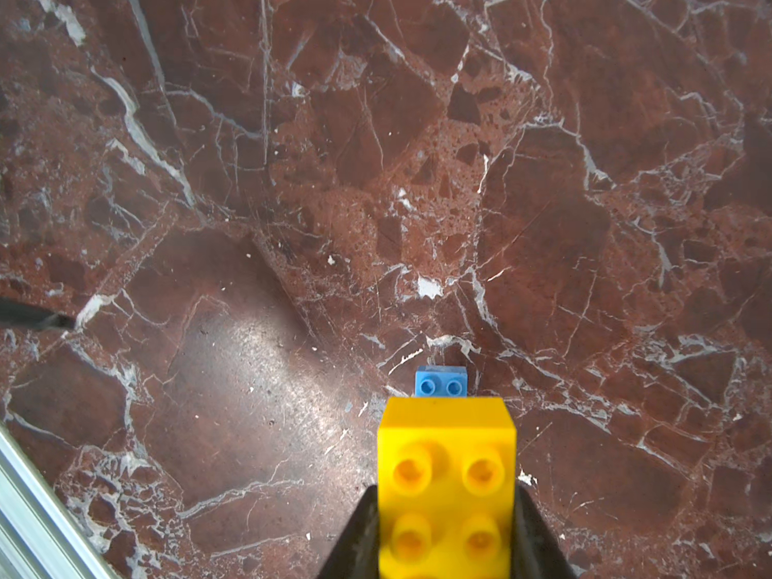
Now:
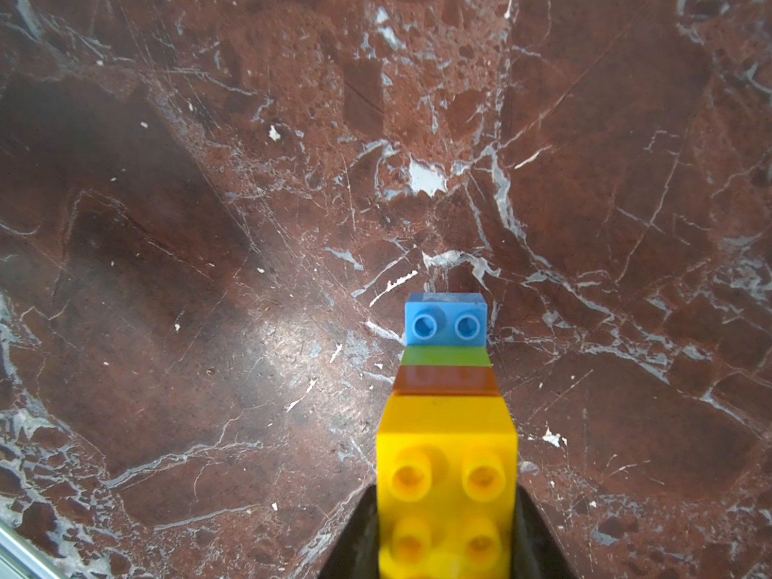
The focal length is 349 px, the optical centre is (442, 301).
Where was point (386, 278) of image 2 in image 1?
[401, 354]
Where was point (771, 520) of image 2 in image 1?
[711, 554]
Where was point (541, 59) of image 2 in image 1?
[501, 215]
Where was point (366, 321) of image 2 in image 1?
[386, 385]
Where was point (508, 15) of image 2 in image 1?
[480, 191]
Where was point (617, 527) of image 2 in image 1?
[584, 558]
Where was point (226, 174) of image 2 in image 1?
[297, 285]
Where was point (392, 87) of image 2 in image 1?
[407, 232]
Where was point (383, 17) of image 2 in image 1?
[403, 193]
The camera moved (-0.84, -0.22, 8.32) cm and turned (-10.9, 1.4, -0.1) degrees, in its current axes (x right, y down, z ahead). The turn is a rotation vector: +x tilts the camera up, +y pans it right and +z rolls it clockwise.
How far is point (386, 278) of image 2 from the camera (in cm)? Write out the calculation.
Match in image 1: (401, 354)
Lens distortion: small
Corrected for the turn = (401, 354) rotated by (10.9, -1.4, 0.1) degrees = (393, 287)
Disparity in y = 287 - 278 = 9 px, too small to triangulate
Estimated depth ≈ 18.9 cm
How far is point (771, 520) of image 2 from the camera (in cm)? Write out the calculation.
Match in image 1: (711, 554)
Lens distortion: small, but non-square pixels can throw off triangulation
Estimated depth ≈ 22.2 cm
